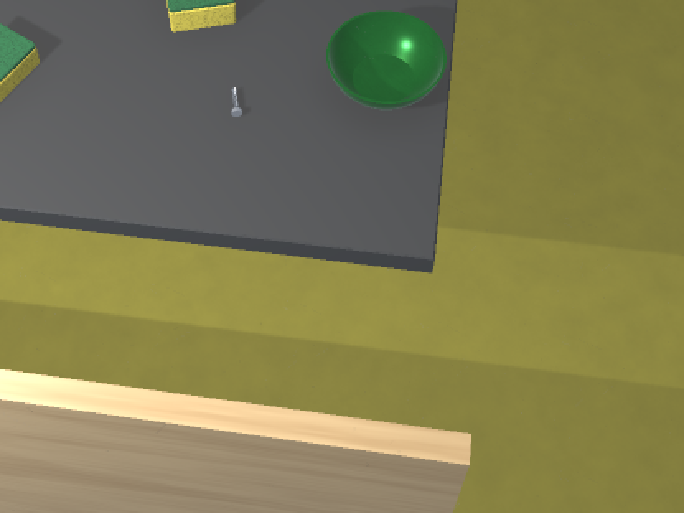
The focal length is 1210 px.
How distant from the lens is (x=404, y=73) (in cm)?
131.4

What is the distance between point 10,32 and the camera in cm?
128.8

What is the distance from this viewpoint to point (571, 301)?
6.483 feet

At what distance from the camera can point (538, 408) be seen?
1.881 meters

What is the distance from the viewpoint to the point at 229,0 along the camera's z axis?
1311 mm

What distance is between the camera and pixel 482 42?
2.238 metres

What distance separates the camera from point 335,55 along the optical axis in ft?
4.245

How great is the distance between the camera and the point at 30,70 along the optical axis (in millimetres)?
1298
